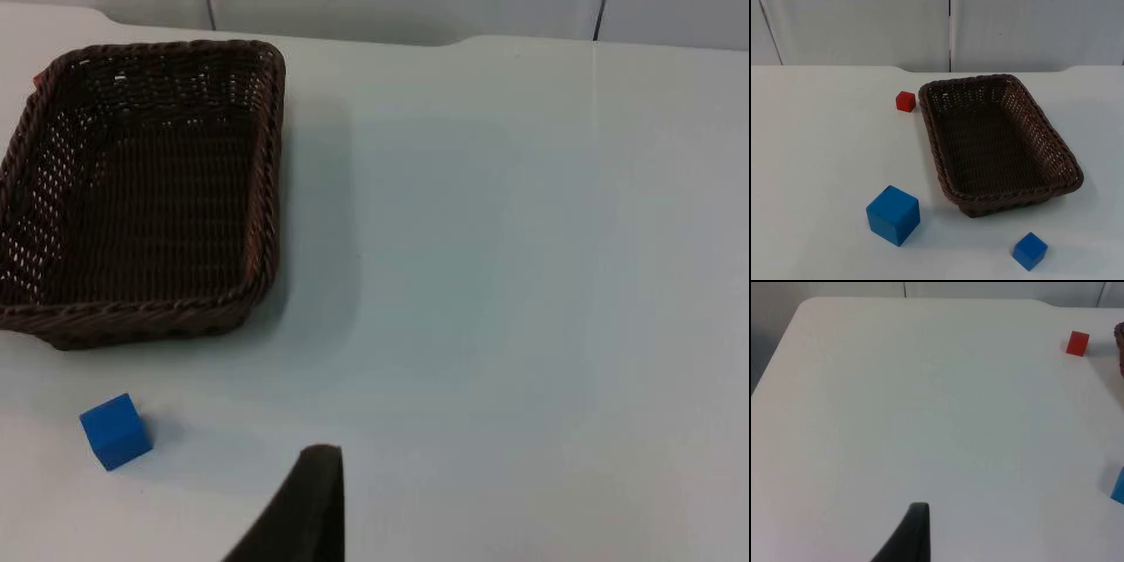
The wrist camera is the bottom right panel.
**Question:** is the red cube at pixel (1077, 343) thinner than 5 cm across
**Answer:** yes

